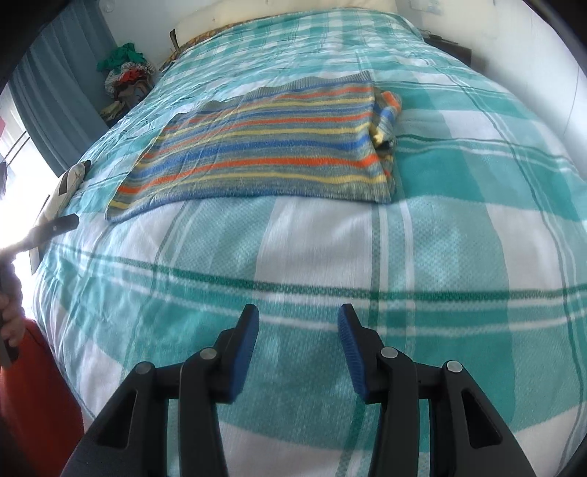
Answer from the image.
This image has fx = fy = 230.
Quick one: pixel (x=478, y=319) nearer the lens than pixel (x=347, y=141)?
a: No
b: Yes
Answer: b
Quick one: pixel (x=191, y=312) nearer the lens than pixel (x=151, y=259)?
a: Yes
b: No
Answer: a
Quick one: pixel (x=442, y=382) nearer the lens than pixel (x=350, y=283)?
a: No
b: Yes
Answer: b
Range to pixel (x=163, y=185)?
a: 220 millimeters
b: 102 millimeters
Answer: a
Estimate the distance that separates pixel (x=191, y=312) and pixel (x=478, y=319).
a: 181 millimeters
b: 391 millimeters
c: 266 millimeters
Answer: a
